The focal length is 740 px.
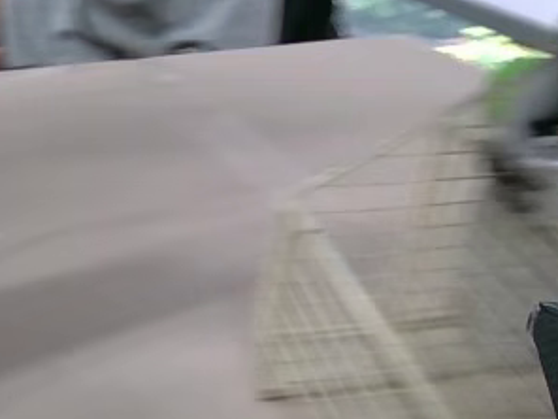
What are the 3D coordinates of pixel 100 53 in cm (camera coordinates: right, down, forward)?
(-22.3, -19.3, 90.8)

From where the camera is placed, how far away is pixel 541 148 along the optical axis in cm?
24.5

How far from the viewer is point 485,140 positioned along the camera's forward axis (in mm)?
272

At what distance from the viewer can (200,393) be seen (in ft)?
1.092

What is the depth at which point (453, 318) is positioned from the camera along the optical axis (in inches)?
15.67

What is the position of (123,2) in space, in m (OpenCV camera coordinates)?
(-0.191, -0.249, 0.892)

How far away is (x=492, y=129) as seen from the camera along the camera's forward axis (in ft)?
0.877

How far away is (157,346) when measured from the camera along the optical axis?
0.354 metres

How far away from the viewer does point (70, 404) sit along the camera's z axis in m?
0.312

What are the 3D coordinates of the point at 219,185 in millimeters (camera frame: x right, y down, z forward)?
(-41, -15, 494)

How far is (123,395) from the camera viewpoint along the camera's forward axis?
12.74 inches

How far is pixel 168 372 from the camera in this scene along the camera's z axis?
0.340 meters
